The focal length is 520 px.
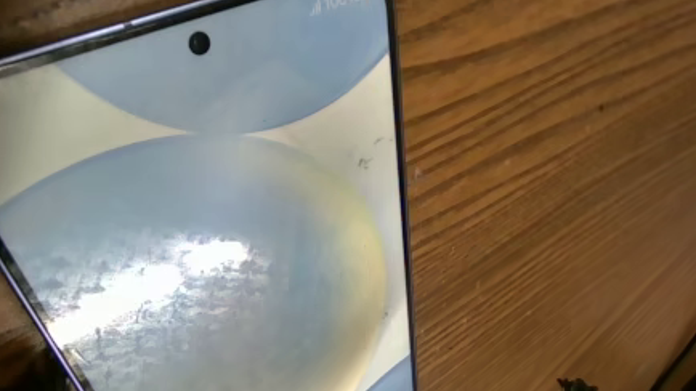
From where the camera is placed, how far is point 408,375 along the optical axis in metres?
0.150

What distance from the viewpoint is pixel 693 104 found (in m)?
0.223

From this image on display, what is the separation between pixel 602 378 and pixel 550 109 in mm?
205

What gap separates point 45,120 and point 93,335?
3.8 centimetres

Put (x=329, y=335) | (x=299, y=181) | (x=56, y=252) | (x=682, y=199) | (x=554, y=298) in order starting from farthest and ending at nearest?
(x=682, y=199)
(x=554, y=298)
(x=329, y=335)
(x=299, y=181)
(x=56, y=252)

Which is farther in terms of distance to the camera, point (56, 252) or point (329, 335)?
point (329, 335)

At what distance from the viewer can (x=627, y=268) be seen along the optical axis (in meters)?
0.248

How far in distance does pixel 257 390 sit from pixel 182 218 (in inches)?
1.88

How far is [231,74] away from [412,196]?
6.3 centimetres

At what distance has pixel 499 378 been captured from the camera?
0.682 feet

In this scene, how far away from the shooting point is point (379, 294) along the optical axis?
127mm

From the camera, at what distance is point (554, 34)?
0.145 meters

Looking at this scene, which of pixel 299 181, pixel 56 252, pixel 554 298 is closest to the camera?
pixel 56 252

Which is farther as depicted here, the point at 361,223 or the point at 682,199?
the point at 682,199

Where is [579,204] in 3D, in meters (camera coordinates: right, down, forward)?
(0.083, 0.003, 0.193)

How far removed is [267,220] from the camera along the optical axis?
0.099 metres

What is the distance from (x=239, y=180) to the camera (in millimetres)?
92

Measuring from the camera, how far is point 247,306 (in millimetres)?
103

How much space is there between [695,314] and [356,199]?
1.193 ft

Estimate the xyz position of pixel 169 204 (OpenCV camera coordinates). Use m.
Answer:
(-0.030, 0.001, 0.085)

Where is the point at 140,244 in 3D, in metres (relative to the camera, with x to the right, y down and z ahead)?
(-0.035, 0.008, 0.085)

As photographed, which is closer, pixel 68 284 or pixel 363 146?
pixel 68 284

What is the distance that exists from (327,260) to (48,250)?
5.5cm
